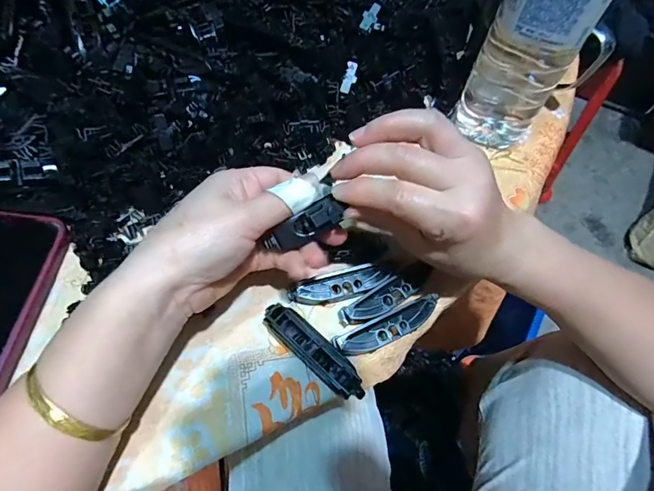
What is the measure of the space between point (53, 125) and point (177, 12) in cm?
13.9

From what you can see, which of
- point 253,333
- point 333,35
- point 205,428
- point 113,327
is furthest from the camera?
point 333,35

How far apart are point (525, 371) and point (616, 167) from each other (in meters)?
1.39

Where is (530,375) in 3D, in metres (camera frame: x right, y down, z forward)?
(0.173, 0.111, 0.362)

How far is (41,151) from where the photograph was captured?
31.7 centimetres

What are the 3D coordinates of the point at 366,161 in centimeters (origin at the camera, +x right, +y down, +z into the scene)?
(2.1, -4.5, 22.9)

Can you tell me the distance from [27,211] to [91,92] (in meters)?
0.10

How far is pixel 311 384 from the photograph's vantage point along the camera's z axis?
0.909 ft

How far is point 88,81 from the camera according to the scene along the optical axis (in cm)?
30.7

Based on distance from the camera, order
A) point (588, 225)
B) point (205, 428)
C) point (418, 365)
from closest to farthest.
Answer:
point (205, 428) < point (418, 365) < point (588, 225)

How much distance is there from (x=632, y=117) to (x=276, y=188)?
1.66 metres

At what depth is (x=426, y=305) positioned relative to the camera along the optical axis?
29.1 cm

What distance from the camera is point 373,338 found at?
11.05 inches

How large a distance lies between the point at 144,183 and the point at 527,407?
357 millimetres

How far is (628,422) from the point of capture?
0.31 meters

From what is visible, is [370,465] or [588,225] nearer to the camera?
[370,465]

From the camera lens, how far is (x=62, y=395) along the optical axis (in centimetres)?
20.2

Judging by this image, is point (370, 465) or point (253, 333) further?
point (370, 465)

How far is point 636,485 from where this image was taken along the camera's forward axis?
311 millimetres

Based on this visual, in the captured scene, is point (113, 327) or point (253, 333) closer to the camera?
point (113, 327)

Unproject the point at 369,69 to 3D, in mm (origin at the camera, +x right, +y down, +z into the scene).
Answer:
(37, -155, 374)

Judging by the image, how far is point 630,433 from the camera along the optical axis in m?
0.31

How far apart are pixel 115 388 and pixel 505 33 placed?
12.73 inches
